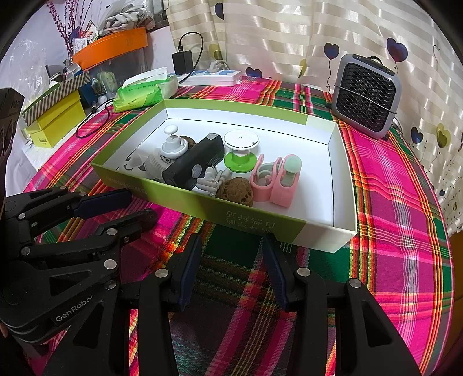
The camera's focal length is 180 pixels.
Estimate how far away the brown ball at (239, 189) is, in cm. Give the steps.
Actual size: about 2.4 cm
Edges: (221, 185), (253, 193)
Apparent size = sqrt((253 - 221)^2 + (193 - 185)^2) = 33 px
Depth = focal length * actual size / apparent size = 180 * 2.4 / 33 = 13.1 cm
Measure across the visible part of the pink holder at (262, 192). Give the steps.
Actual size: about 2.0 cm
Edges: (251, 173), (274, 181)
Apparent size = sqrt((274 - 251)^2 + (181 - 173)^2) = 24 px
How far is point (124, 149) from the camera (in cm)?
18.6
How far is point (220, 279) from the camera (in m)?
0.111
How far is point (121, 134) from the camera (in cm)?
17.4
